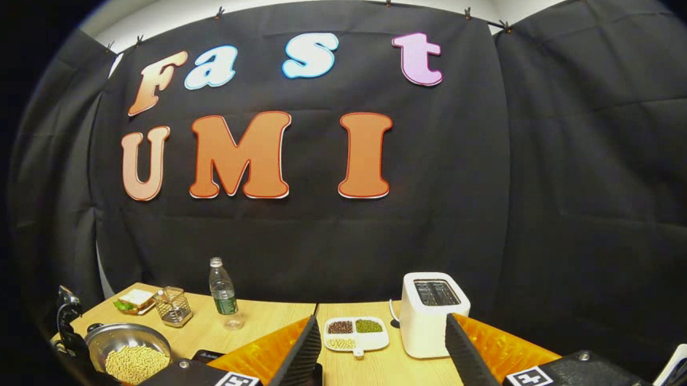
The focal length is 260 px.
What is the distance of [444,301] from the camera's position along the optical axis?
1.494 ft

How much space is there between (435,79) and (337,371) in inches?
44.79

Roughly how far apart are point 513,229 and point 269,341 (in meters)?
1.046

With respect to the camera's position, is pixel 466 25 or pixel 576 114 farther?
pixel 466 25

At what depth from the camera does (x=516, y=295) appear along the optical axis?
784mm

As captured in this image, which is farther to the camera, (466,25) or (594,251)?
(466,25)

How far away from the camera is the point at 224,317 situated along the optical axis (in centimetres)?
59.5

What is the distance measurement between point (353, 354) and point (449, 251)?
0.596 meters

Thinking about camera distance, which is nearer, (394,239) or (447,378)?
(447,378)

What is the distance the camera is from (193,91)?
802 mm

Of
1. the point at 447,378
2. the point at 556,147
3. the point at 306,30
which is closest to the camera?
the point at 447,378

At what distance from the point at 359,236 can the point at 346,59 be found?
29.73 inches

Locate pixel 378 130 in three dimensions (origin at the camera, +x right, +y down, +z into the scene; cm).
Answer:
(12.0, -25.2, 88.6)

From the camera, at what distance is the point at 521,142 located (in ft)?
2.802

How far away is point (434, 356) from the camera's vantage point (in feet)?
1.435

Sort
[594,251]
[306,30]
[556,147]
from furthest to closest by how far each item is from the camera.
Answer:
[306,30], [556,147], [594,251]

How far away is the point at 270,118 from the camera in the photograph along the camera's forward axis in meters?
0.838

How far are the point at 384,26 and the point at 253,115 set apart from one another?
67.7cm

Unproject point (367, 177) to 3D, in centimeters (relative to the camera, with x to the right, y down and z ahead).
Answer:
(8.2, -6.3, 89.2)

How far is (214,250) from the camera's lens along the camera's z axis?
868mm

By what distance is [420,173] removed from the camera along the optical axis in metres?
0.899

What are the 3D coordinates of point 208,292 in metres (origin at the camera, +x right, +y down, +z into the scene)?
(-0.573, 0.446, 0.881)

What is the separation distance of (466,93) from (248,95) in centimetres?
84.9
